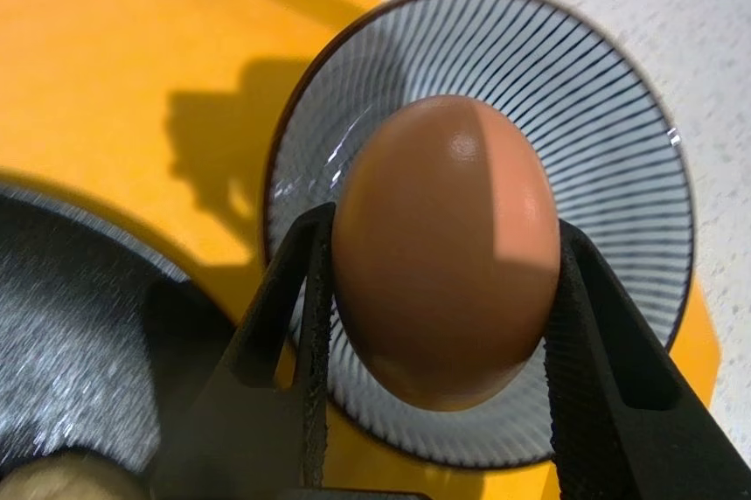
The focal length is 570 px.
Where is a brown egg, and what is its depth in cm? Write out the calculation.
Position in the image: (445, 247)
Endpoints: (333, 257), (560, 247)
Span in pixels = sqrt((560 - 333)**2 + (257 - 247)**2) = 227 px
Real span ~ 3.9 cm
Depth = focal length * real span / span in pixels = 570 * 3.9 / 227 = 9.8 cm
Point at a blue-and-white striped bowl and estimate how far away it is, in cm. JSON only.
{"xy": [480, 42], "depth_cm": 14.2}
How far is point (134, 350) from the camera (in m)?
0.144
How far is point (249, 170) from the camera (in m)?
0.170
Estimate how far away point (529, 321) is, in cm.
9.6
